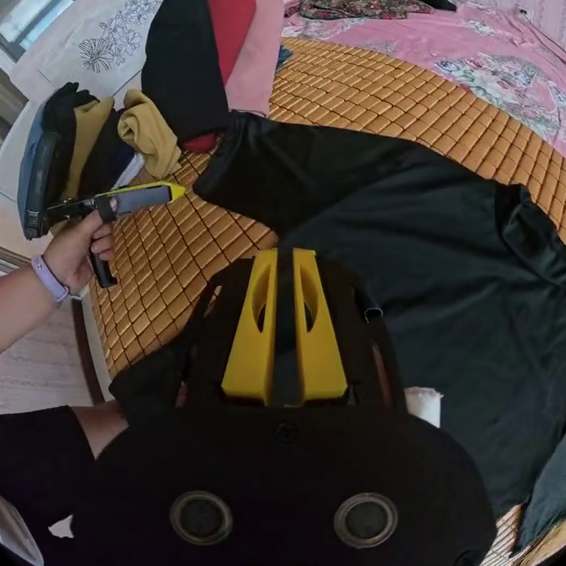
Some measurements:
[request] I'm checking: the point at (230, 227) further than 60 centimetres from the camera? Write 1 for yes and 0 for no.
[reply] 0
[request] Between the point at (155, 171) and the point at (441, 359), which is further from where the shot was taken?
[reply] The point at (155, 171).
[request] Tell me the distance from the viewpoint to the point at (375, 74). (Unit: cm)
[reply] 27.7 centimetres.
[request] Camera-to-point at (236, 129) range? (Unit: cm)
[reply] 29.9 centimetres.
